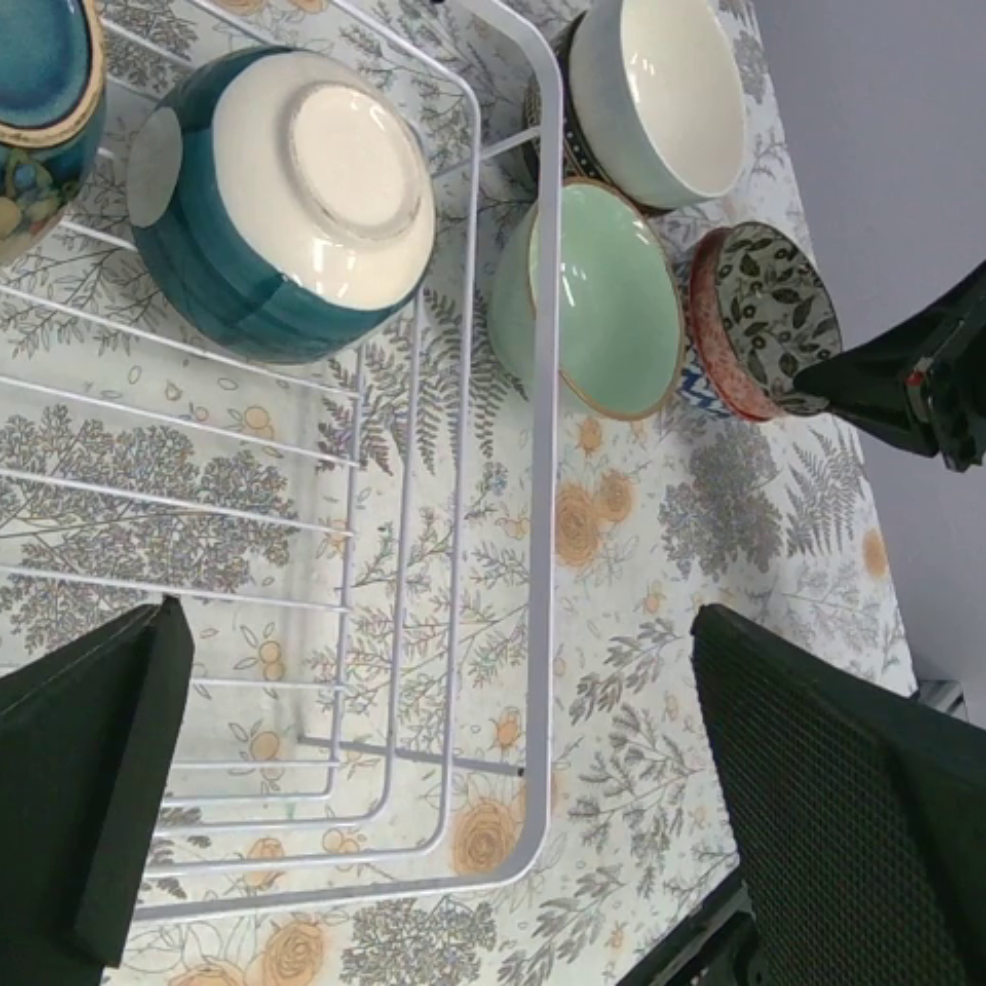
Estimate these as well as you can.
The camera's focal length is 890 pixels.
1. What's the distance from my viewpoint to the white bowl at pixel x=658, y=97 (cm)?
Approximately 43.6 cm.
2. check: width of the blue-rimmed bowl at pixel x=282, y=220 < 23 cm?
yes
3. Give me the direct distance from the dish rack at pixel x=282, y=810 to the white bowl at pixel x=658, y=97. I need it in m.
About 0.375 m apart.
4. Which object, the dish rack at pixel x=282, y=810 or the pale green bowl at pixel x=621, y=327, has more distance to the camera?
The pale green bowl is further away.
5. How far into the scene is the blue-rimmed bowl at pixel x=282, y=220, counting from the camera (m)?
It's about 0.287 m away.
